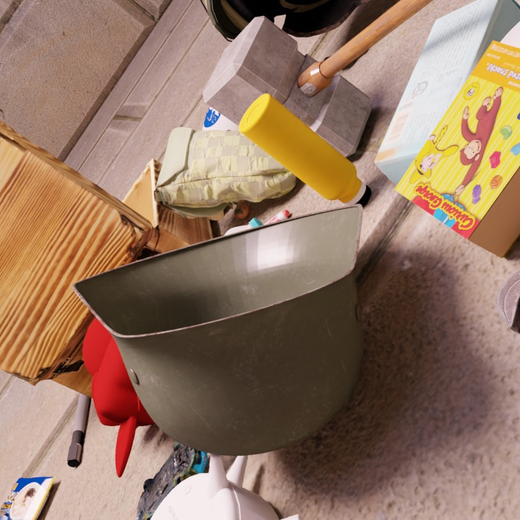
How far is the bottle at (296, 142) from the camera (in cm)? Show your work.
Endpoints: (248, 108), (366, 202)
Real size: about 14.5 cm
Apparent size = sqrt((366 - 248)^2 + (202 - 108)^2) = 151 px
Focal length: about 660 px
Distance = focal length * real size / apparent size = 660 * 14.5 / 151 = 63.4 cm
